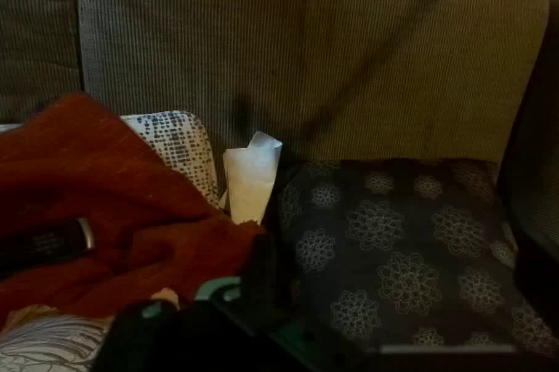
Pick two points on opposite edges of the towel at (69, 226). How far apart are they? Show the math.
Real size ≈ 29.6 cm
Edge pixels: (40, 113), (93, 317)
Size in the image = √((93 - 40)² + (317 - 113)²) = 211 px
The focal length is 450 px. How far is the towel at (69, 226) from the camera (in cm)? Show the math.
Distance from the camera = focal length × real size / size in the image = 450 × 29.6 / 211 = 63.1 cm
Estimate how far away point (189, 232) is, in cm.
58.8
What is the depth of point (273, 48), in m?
0.756
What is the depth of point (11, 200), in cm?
57.2
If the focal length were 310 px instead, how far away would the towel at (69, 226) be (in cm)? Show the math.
Distance from the camera = focal length × real size / size in the image = 310 × 29.6 / 211 = 43.5 cm
